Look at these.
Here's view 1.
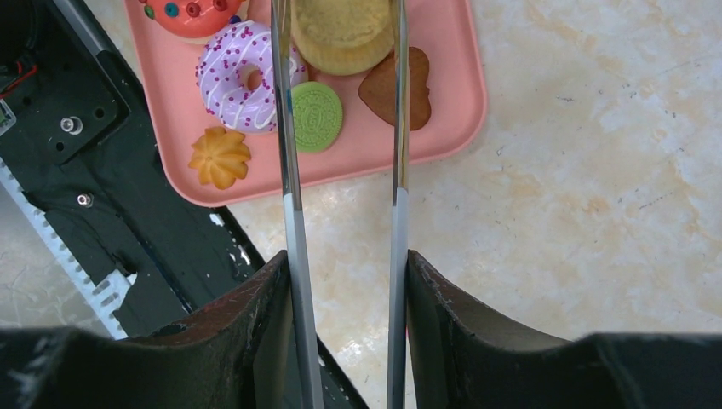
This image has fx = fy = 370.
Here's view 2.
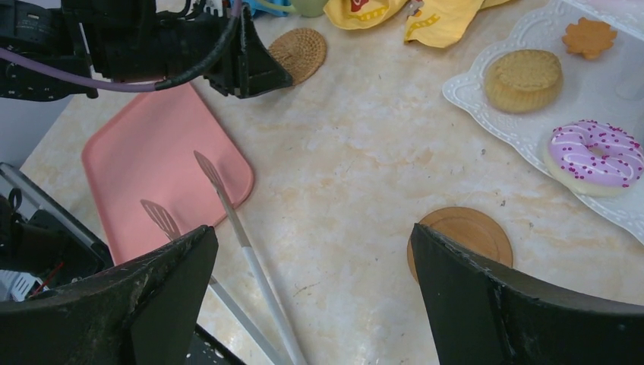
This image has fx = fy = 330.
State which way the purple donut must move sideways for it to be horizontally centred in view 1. Right
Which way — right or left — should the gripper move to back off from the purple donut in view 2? Left
